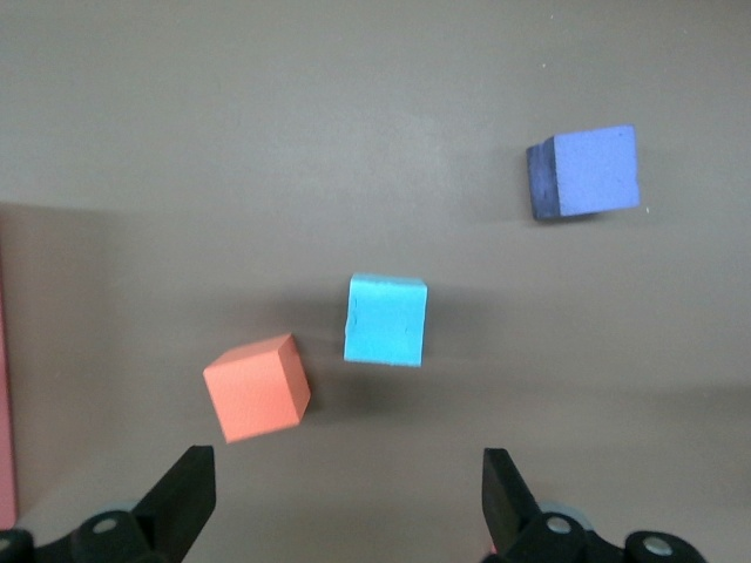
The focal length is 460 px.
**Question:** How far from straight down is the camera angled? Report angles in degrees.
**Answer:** 7°

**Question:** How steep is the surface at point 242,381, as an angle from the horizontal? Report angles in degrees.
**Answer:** 3°

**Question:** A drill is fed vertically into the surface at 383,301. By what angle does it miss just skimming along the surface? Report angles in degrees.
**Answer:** 89°

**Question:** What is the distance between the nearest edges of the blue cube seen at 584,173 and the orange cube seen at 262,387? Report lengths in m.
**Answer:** 0.223 metres

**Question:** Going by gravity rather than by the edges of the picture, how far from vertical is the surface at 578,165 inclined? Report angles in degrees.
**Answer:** 87°

